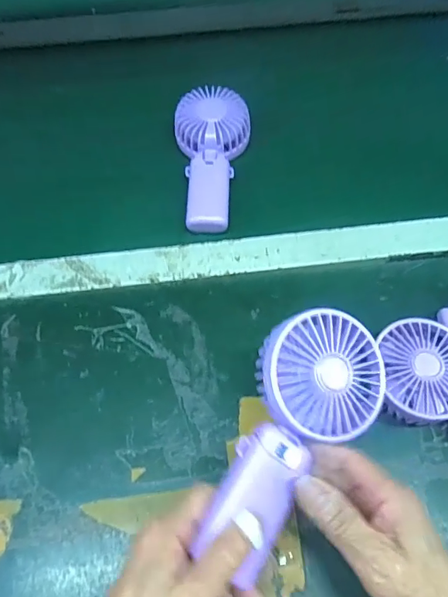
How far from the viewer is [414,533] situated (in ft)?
0.86

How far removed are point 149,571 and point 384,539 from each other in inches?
5.21

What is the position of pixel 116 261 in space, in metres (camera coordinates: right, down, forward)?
(-0.111, -0.039, 0.480)

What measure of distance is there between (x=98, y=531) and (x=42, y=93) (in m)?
0.69

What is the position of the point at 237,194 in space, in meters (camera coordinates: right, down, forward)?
(0.026, -0.196, 0.874)

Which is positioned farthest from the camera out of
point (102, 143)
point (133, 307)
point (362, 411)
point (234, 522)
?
point (102, 143)

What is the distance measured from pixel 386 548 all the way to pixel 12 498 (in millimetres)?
293

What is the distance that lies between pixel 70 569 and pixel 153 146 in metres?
0.67

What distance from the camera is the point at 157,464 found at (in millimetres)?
392

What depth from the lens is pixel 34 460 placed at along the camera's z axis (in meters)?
0.40

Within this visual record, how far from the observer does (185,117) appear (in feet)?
1.76

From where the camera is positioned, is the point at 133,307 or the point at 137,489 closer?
the point at 137,489

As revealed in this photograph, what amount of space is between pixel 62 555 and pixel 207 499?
15.5 centimetres

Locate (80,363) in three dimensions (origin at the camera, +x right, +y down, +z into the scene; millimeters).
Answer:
(-135, 61, 433)

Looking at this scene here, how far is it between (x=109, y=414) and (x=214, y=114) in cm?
34.8

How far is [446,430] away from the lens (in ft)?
1.32

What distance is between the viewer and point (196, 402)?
418mm

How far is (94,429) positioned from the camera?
1.329 ft

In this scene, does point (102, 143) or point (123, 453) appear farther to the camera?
point (102, 143)

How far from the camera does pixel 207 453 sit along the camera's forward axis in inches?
15.64

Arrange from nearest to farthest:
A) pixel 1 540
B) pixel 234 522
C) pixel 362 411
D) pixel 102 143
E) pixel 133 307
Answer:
1. pixel 234 522
2. pixel 362 411
3. pixel 1 540
4. pixel 133 307
5. pixel 102 143

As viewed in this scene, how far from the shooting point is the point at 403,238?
1.600 feet

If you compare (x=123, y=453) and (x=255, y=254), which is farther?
(x=255, y=254)
